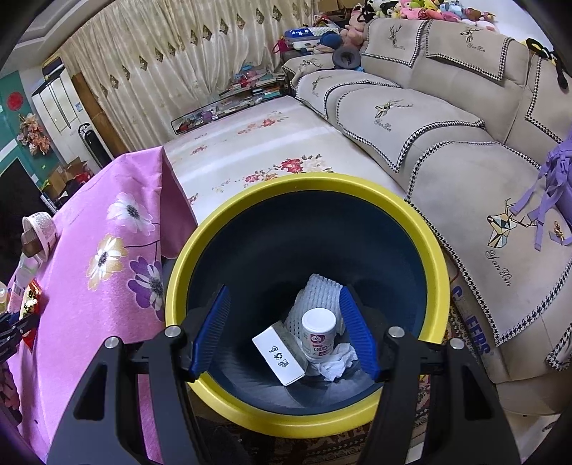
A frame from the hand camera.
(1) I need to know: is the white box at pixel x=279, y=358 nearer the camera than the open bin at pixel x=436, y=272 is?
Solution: nope
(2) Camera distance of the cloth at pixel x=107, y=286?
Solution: 13.8 cm
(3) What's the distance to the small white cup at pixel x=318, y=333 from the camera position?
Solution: 25.8 cm
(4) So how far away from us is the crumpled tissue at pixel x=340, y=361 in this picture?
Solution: 27.9 cm
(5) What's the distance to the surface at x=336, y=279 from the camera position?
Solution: 29.3 cm
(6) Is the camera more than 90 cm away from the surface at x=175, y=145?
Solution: yep
